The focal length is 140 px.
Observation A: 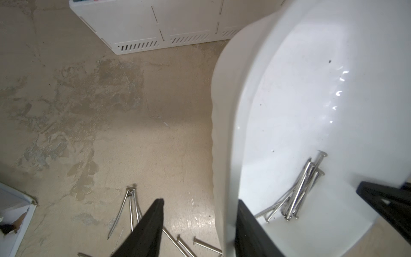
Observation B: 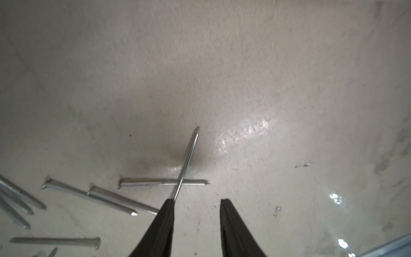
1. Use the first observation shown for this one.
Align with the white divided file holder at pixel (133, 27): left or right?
Left for the white divided file holder at pixel (133, 27).
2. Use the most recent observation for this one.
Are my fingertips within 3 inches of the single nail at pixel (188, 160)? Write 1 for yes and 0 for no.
1
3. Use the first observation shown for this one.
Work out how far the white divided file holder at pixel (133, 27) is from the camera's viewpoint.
It's 7.3 inches away.
